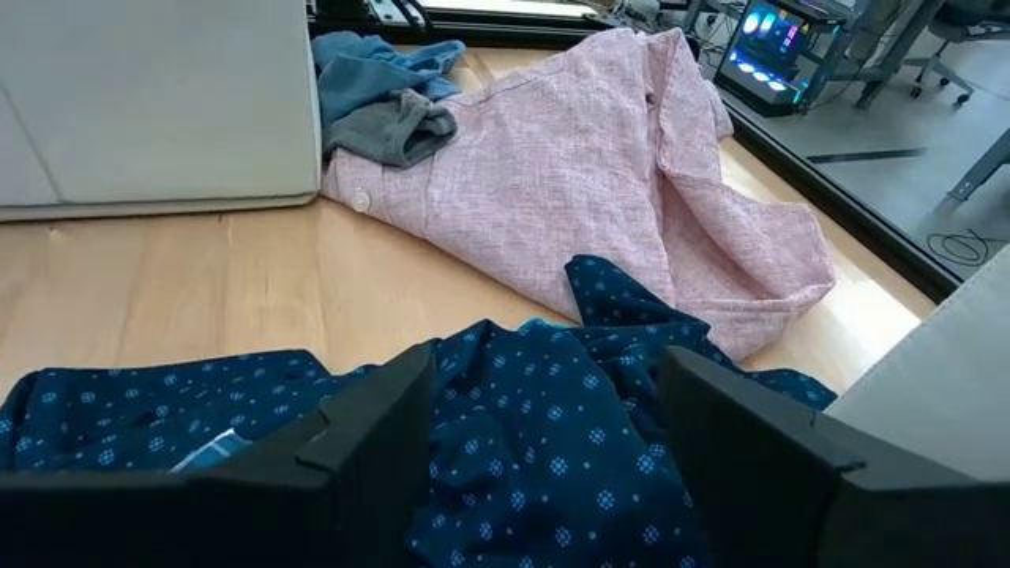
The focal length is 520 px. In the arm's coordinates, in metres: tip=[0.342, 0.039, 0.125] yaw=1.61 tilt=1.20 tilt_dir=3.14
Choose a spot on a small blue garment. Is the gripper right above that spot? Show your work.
Small blue garment: pixel (376, 63)
Going straight down, the gripper lands at: (505, 517)
Offset right in the image ≈ -0.098 m
Offset up in the image ≈ 0.339 m
Image right, in the arm's axes = (cos(yaw), sin(yaw)) = (cos(1.61), sin(1.61)) = (-0.039, 0.999)
Image up, in the arm's axes = (-sin(yaw), cos(yaw)) = (-0.999, -0.039)
Move = offset right × image right + offset up × image up = -0.098 × (-0.039, 0.999) + 0.339 × (-0.999, -0.039) = (-0.335, -0.111) m
Goal = tip + move = (0.342, 0.039) + (-0.335, -0.111) = (0.007, -0.072) m
Distance to move = √((-0.335)² + (-0.111)²) = 0.353 m
Lined up (within 0.02 m)? 0.353 ≥ 0.02, so no
